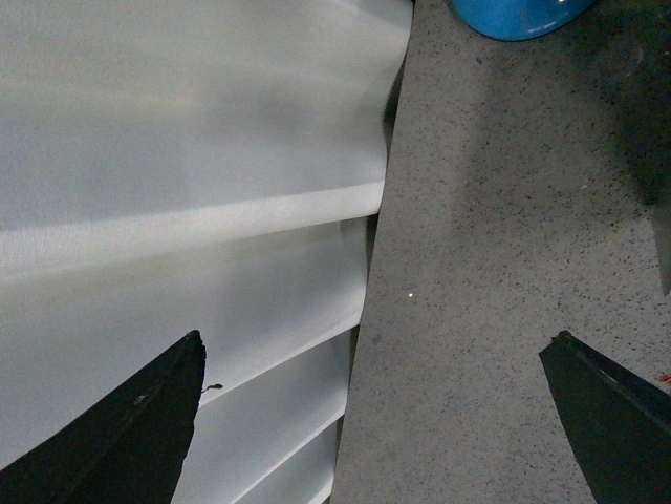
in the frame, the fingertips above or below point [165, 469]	above
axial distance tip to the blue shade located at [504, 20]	306 mm
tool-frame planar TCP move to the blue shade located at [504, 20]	right by 128 mm / up by 68 mm
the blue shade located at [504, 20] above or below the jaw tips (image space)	above
